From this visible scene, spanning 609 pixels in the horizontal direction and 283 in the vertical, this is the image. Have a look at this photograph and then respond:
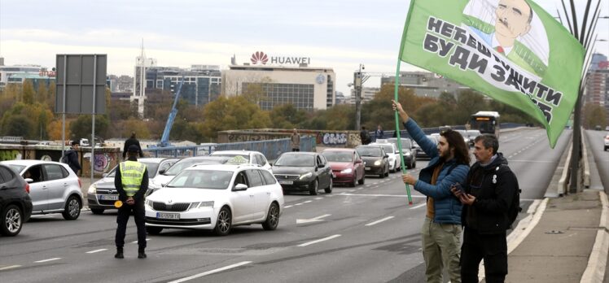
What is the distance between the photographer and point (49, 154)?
135 feet

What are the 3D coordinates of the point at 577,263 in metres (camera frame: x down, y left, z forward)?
(1.74, -3.89, 15.30)

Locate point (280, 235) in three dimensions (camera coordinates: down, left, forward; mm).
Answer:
(1886, 482, 21562)

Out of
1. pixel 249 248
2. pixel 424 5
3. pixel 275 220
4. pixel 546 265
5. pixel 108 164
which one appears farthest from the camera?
pixel 108 164

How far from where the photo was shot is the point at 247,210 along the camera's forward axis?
856 inches

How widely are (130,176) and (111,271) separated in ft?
7.22

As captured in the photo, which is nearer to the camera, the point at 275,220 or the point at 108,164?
the point at 275,220

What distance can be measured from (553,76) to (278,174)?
22.7 meters

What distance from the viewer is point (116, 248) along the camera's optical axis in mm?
18062

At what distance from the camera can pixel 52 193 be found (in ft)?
78.3

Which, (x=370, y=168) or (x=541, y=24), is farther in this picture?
(x=370, y=168)

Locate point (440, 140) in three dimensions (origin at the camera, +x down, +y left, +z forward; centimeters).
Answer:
(-1, -128, 1014)

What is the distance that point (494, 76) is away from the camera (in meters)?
12.9

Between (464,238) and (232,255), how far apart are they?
809 centimetres

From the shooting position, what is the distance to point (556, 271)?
14.4 m

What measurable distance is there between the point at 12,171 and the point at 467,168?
12.6m

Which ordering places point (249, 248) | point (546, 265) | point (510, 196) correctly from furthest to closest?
point (249, 248) → point (546, 265) → point (510, 196)

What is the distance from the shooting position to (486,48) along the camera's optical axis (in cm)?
1309

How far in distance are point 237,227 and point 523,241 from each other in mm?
7254

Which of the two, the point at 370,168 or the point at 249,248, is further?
the point at 370,168

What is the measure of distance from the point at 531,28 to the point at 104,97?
18605 millimetres

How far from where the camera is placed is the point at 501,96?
12.7 m

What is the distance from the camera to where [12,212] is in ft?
66.1
